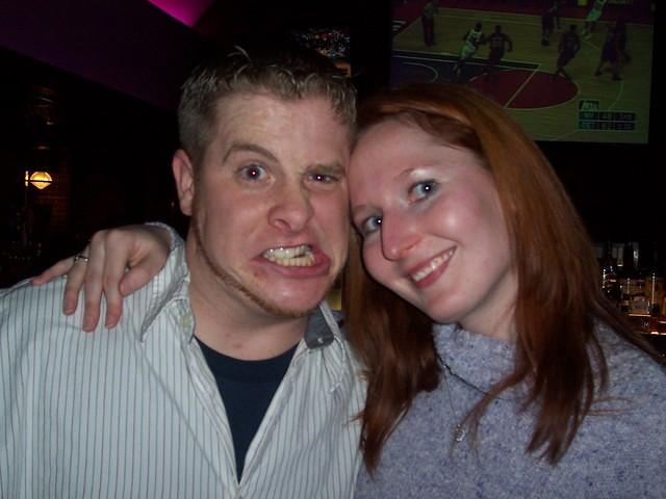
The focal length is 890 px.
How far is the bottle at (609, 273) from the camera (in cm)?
400.0
